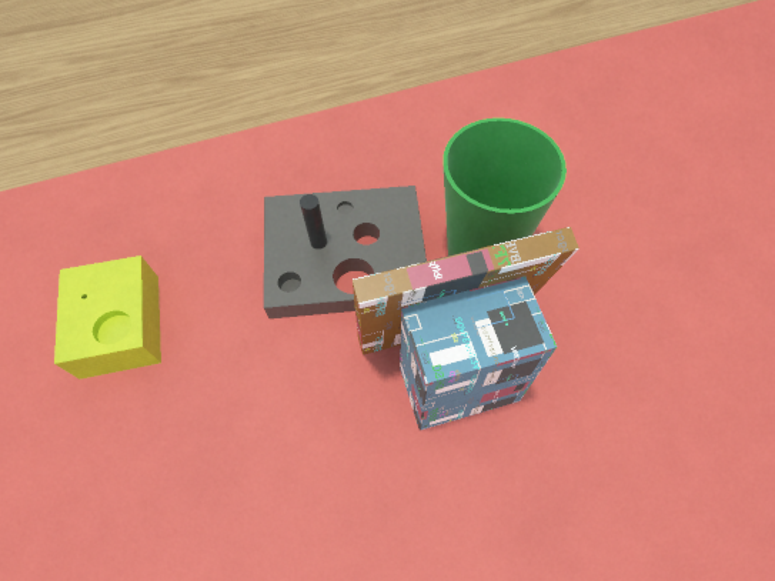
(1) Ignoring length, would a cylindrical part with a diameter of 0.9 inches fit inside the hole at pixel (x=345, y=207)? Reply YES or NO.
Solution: NO
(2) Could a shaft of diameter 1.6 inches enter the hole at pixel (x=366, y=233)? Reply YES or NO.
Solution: NO
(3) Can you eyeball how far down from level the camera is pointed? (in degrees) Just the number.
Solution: 61
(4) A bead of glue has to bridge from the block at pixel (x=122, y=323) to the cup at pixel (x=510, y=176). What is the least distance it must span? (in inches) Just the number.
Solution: 9.3
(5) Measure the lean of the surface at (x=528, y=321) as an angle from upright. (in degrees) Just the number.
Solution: 90
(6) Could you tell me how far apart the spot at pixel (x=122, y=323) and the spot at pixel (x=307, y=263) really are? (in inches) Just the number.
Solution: 5.6
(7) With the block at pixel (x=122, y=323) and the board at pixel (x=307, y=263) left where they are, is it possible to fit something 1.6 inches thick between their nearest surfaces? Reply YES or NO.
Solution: YES
